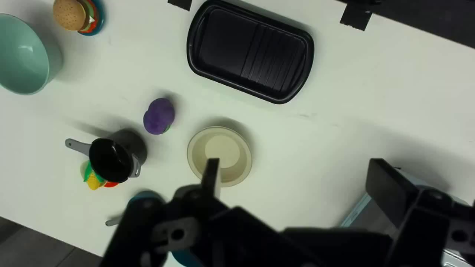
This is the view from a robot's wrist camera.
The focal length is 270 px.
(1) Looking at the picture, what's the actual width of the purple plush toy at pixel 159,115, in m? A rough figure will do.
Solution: ~0.06 m.
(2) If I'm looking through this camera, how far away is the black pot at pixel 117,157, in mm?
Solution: ~663 mm.
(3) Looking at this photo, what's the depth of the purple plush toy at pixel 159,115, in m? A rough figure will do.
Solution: ~0.59 m.
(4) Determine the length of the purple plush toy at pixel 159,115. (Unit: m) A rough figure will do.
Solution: ~0.09 m.
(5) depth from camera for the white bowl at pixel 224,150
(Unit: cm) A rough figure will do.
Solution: ~67 cm.
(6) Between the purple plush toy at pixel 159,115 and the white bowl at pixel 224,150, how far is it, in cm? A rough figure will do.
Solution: ~18 cm.
